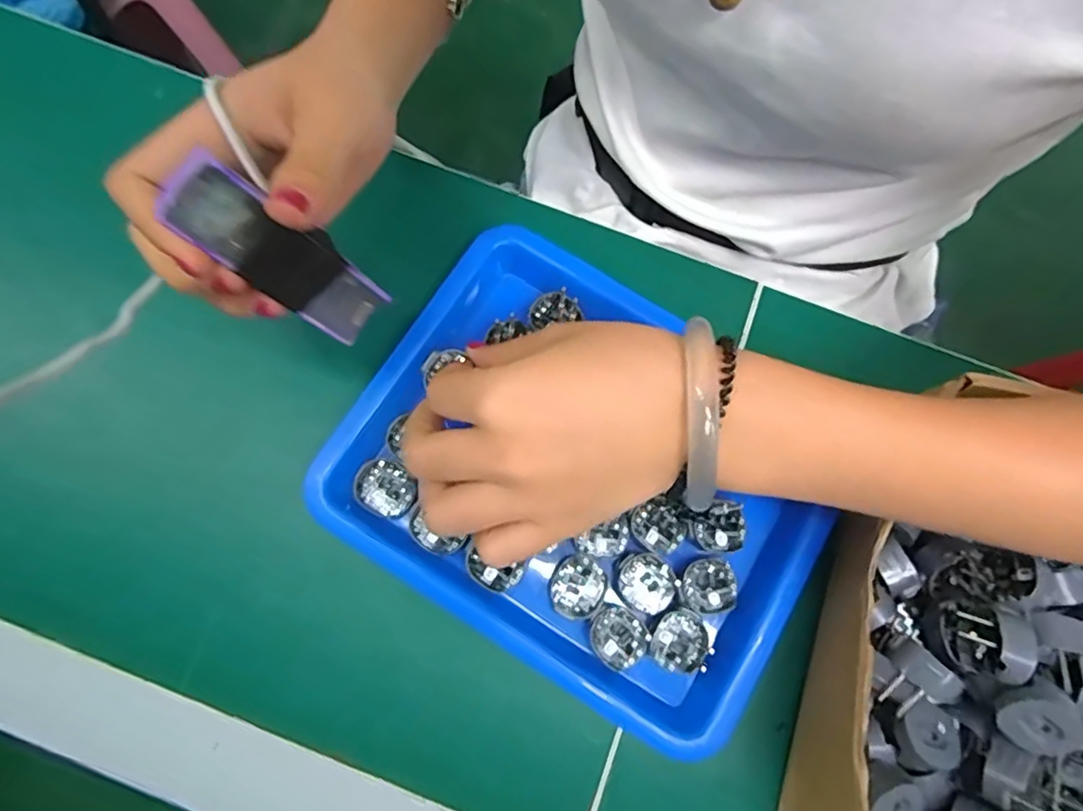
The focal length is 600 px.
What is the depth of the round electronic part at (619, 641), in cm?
27.3
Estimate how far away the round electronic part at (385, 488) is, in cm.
28.2
